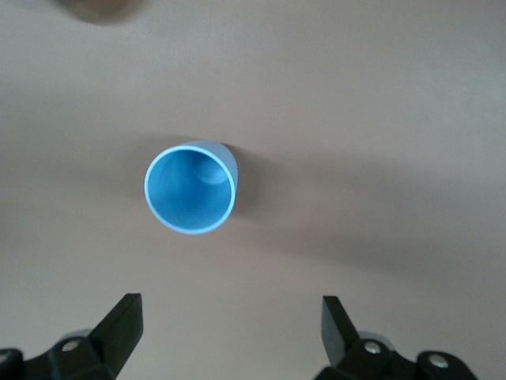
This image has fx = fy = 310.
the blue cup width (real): 7.8 centimetres
